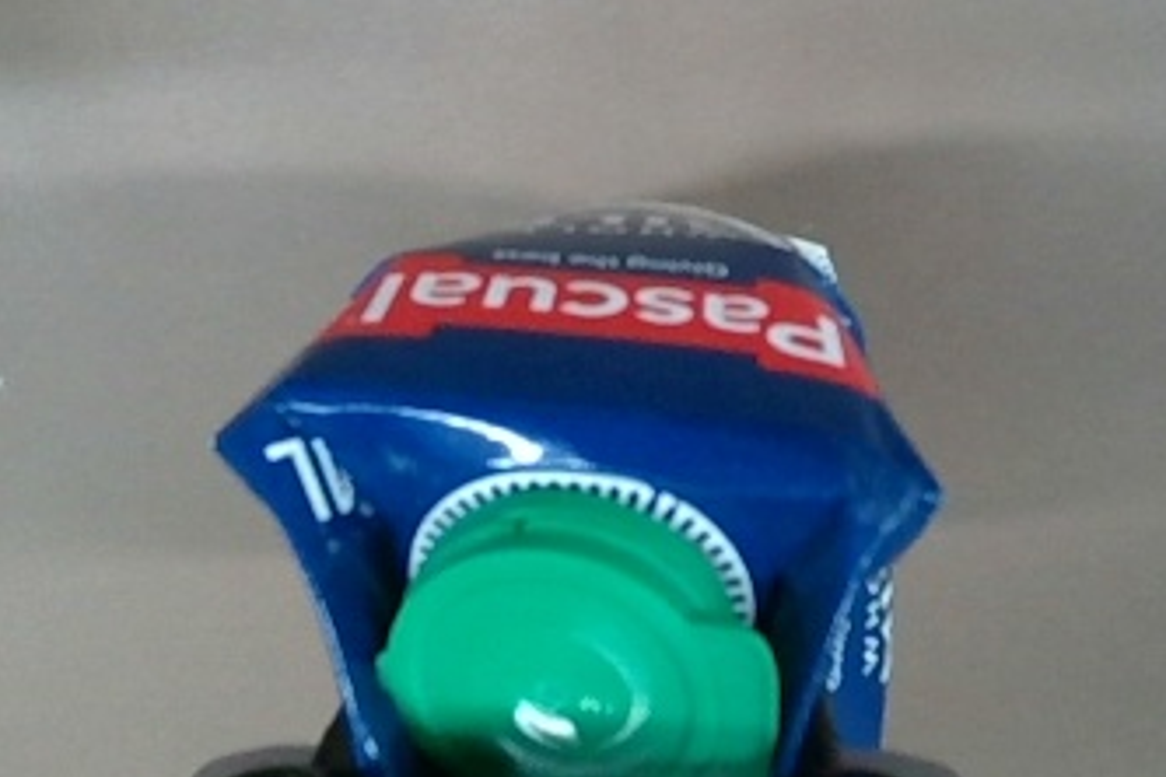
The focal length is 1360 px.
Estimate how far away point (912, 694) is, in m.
0.368
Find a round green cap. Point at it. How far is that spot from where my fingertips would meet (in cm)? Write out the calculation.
Where the fingertips would meet: pixel (594, 744), depth: about 16.4 cm
Round green cap: pixel (572, 663), depth: about 11.0 cm
Ahead = object depth - fingertip depth = 11.0 - 16.4 = -5.4 cm
Right of the fingertips: about 0.2 cm
Down from the fingertips: about -2.7 cm
Straight-line distance = sqrt(ahead^2 + right^2 + down^2) = sqrt((-5.4)^2 + 0.2^2 + (-2.7)^2) = 6.0 cm
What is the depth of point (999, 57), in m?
0.333
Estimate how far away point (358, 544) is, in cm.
11.9
